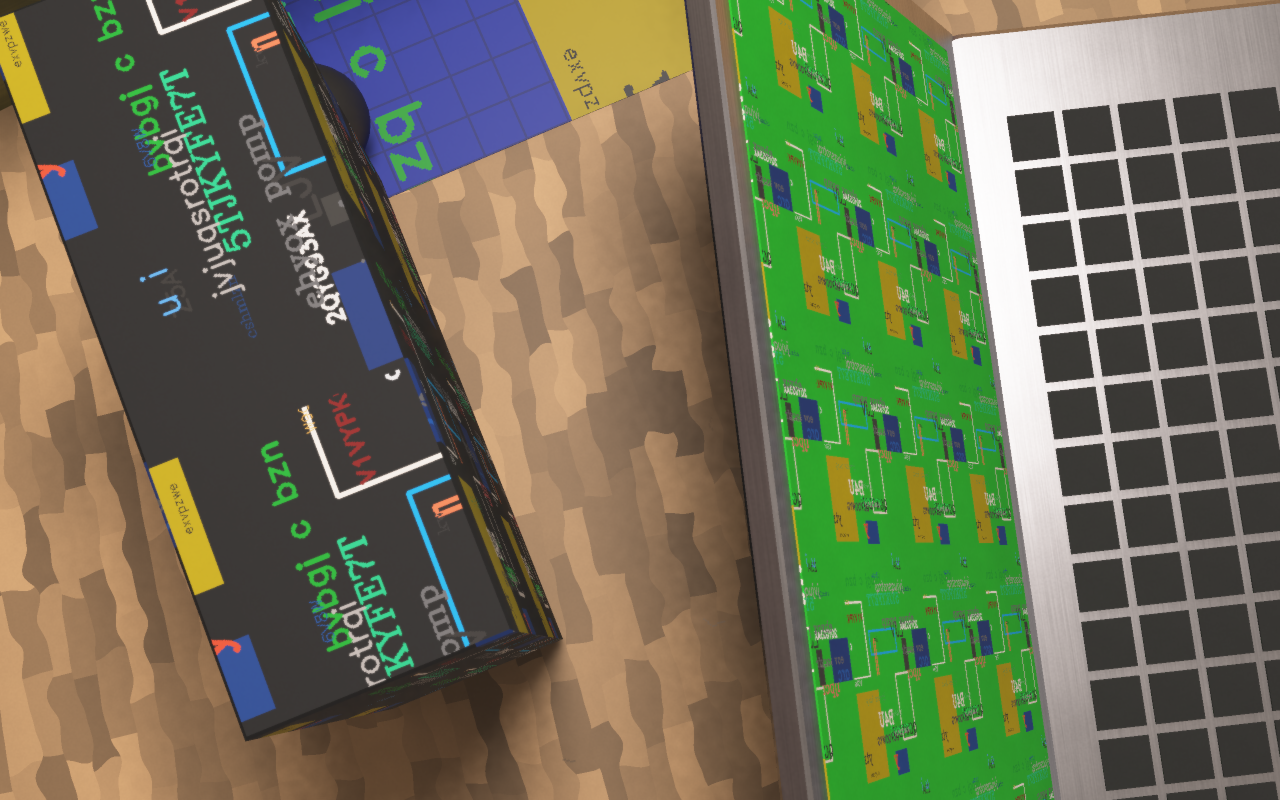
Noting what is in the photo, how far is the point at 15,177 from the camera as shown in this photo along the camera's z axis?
593mm

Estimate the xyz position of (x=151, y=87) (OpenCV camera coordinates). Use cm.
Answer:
(-10.7, -6.9, 37.7)

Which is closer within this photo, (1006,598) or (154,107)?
(154,107)

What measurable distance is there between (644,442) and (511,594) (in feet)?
0.616

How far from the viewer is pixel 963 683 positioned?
48.2 cm

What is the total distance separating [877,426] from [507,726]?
184 mm

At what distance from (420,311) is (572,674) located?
14.1 centimetres

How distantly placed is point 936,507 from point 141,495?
0.877 ft

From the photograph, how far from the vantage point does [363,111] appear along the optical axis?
0.569m

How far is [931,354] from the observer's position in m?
0.506

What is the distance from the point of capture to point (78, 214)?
14.68 inches

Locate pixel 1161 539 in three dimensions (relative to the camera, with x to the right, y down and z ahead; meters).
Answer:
(0.170, 0.046, 0.561)

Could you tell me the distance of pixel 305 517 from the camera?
0.363 m

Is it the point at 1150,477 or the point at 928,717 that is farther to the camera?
the point at 1150,477

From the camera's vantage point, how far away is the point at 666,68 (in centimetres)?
59.8

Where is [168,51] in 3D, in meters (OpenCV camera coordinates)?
(-0.104, -0.077, 0.378)

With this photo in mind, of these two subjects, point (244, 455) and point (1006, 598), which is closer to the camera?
point (244, 455)

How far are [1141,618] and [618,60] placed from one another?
25.8 cm

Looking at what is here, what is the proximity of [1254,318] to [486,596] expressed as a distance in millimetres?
324

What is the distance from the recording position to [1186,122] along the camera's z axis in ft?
1.907

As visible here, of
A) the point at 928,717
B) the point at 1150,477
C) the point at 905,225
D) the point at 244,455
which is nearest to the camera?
the point at 244,455

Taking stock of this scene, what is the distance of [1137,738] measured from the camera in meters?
0.552

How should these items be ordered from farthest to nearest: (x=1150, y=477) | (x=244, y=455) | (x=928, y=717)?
(x=1150, y=477) > (x=928, y=717) > (x=244, y=455)
